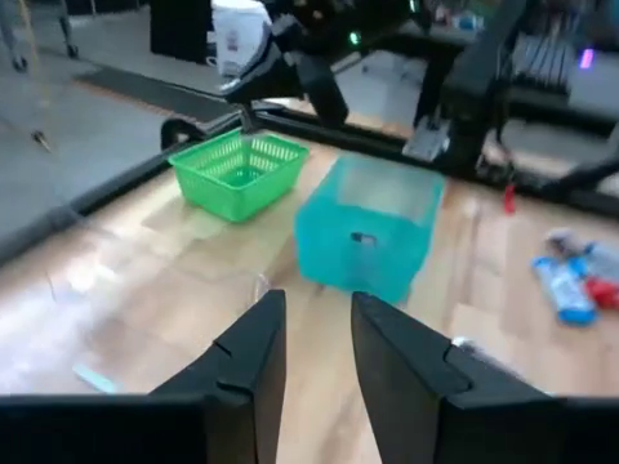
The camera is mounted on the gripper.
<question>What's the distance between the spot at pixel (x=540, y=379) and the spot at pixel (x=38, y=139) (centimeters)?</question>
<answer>about 282.2cm</answer>
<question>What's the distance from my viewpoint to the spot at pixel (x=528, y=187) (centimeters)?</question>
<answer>about 61.8cm</answer>
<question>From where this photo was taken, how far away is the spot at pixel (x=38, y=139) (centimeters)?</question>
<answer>about 239.8cm</answer>
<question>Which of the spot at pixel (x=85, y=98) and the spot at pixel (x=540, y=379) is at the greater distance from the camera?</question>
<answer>the spot at pixel (x=85, y=98)</answer>
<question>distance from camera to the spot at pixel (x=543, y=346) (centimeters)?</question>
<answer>about 38.9cm</answer>
